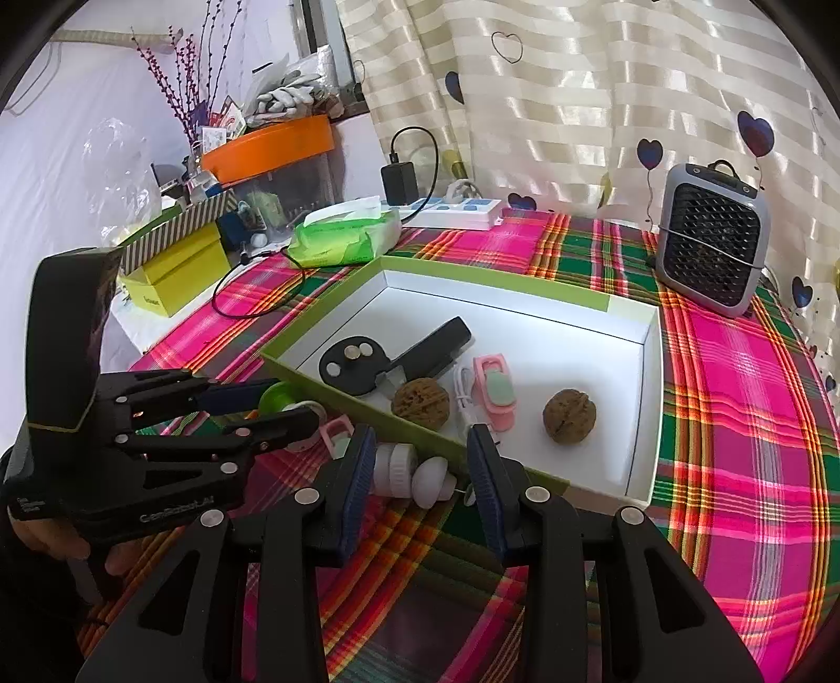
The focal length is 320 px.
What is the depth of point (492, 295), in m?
0.251
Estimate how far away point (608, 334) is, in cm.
21.2
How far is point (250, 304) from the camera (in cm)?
34.8
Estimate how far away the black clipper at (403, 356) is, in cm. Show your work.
Actual size ≈ 9.4 cm
Edge pixels: (319, 373), (461, 346)
Size in pixels = √((461 - 319)² + (373 - 346)²) = 145 px
Distance = focal length · actual size / size in pixels = 320 · 9.4 / 145 = 20.7 cm
